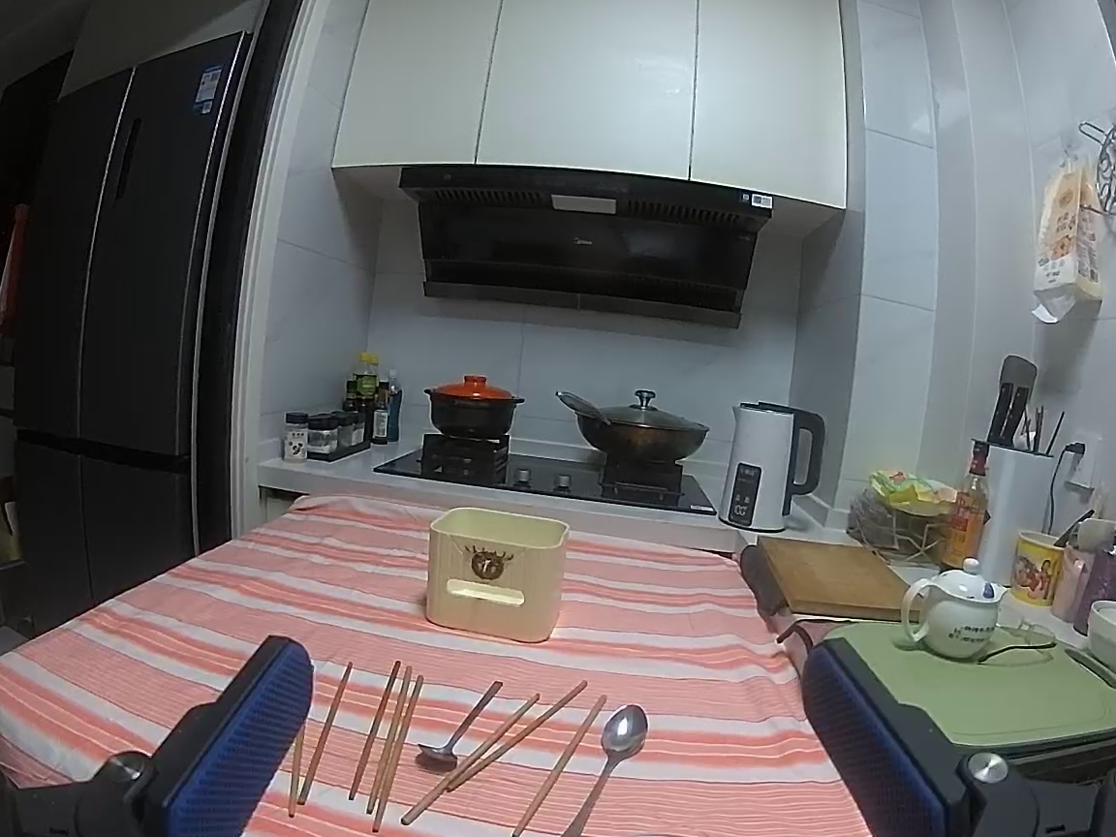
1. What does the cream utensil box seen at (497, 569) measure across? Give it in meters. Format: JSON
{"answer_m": 0.165}
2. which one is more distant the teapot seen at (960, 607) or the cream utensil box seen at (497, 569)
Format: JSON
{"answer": "cream utensil box"}
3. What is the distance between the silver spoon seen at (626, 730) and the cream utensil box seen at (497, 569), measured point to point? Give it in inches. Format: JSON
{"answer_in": 10.4}
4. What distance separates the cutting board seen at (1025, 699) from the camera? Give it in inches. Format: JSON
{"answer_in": 17.3}
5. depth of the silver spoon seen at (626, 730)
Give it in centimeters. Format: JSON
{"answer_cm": 51.4}
